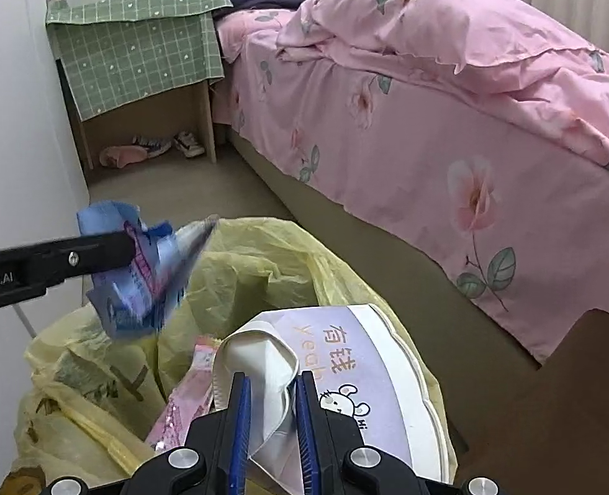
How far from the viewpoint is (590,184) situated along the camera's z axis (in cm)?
31.6

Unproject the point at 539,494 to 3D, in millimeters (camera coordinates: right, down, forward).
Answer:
(115, 110, 127)

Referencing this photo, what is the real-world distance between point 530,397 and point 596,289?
24.8 cm

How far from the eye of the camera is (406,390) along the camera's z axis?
0.452 ft

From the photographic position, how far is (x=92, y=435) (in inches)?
5.81

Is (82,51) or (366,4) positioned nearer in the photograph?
(366,4)

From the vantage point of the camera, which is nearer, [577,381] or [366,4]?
[577,381]

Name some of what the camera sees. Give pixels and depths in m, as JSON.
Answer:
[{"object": "bed", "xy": [549, 170], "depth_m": 0.363}, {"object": "paper cup", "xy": [357, 369], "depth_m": 0.144}, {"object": "yellow bag", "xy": [270, 295], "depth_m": 0.271}, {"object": "pink wrapper", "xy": [190, 400], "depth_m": 0.191}, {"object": "crumpled blue wrapper", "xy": [141, 269], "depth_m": 0.174}]

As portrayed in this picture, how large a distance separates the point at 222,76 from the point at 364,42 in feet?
2.709

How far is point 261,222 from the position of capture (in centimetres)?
28.3

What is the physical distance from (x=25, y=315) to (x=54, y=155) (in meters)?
0.639

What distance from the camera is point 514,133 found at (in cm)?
39.6

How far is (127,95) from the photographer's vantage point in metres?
1.273

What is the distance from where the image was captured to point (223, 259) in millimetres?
270

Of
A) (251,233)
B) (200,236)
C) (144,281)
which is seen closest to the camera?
(144,281)

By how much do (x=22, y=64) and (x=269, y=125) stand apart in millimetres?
742

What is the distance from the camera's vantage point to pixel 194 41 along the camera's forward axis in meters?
1.239

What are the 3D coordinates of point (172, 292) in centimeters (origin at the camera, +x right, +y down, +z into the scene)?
(-7.0, 2.3, 19.4)
